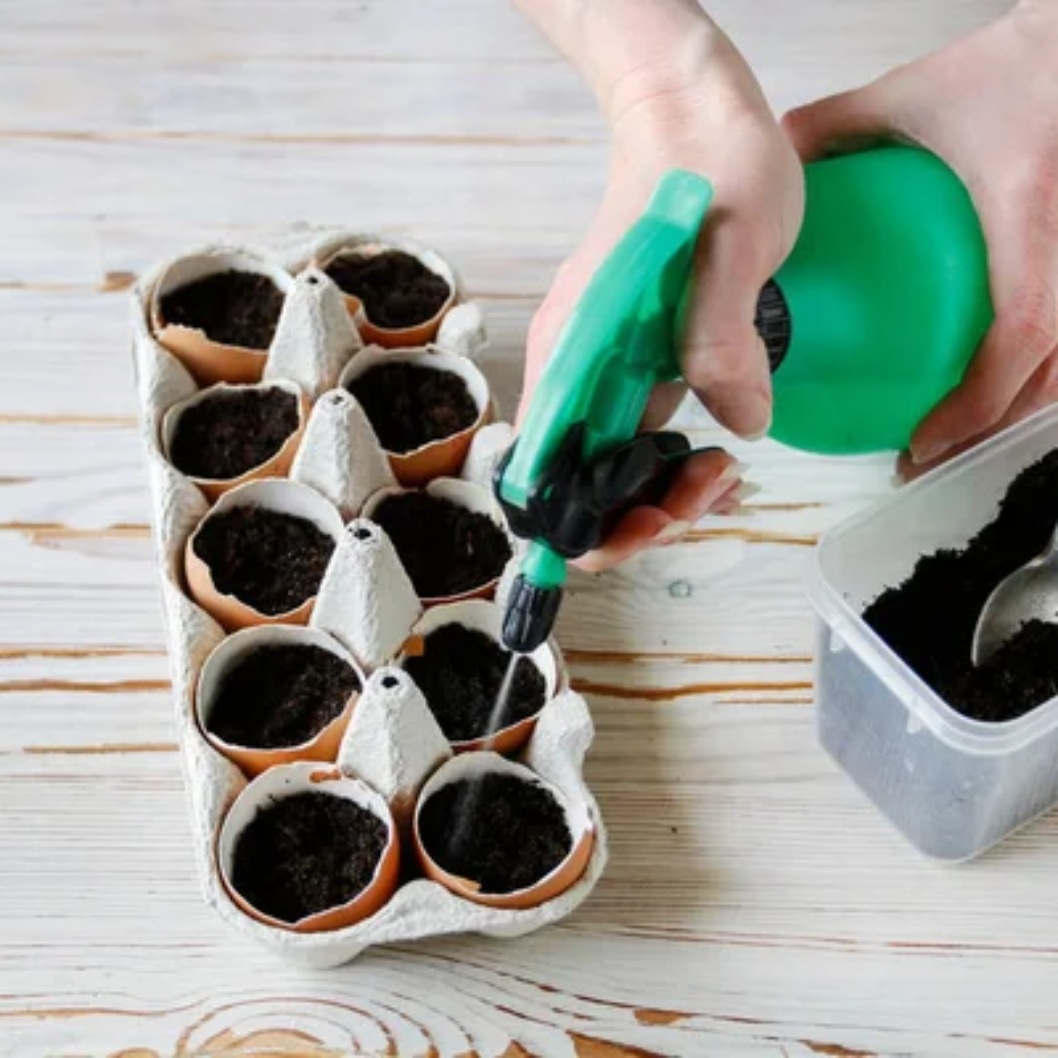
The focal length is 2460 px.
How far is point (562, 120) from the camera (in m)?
0.805
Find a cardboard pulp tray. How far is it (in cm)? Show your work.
Pixel: (347, 588)
Edges: (257, 249), (427, 932)
Apparent span = √((427 - 257)² + (932 - 249)²) = 704 px
True span ≈ 17.7 cm
Distance = focal length × true span / apparent span = 2460 × 17.7 / 704 = 61.8 cm
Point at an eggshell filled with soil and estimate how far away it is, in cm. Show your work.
Pixel: (308, 850)
Edges: (220, 837), (400, 860)
Apparent span = √((400 - 220)² + (860 - 837)²) = 181 px
True span ≈ 4.3 cm
Distance = focal length × true span / apparent span = 2460 × 4.3 / 181 = 58.4 cm
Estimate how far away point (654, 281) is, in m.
0.526
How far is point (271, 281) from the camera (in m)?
0.719
